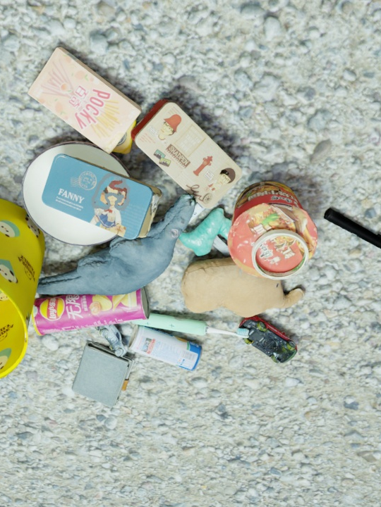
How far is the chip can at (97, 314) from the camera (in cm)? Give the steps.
Edges: (32, 318), (147, 300)
Physical size across the view ≈ 21.6 cm
Apparent size = √((147 − 32)² + (318 − 300)²) = 116 px
Focal length ≈ 650 px
Depth = focal length × physical size ÷ apparent size = 650 × 21.6 ÷ 116 = 121.0 cm
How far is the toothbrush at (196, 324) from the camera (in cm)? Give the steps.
Edges: (139, 319), (248, 337)
Physical size across the view ≈ 20.5 cm
Apparent size = √((248 − 139)² + (337 − 319)²) = 110 px
Depth = focal length × physical size ÷ apparent size = 650 × 20.5 ÷ 110 = 121.1 cm
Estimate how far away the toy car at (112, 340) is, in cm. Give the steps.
Edges: (104, 325), (125, 355)
Physical size across the view ≈ 7.0 cm
Apparent size = √((125 − 104)² + (355 − 325)²) = 37 px
Depth = focal length × physical size ÷ apparent size = 650 × 7.0 ÷ 37 = 123.0 cm
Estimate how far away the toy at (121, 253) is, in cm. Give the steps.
Edges: (38, 294), (195, 201)
Physical size across the view ≈ 30.9 cm
Apparent size = √((195 − 38)² + (294 − 201)²) = 182 px
Depth = focal length × physical size ÷ apparent size = 650 × 30.9 ÷ 182 = 110.4 cm
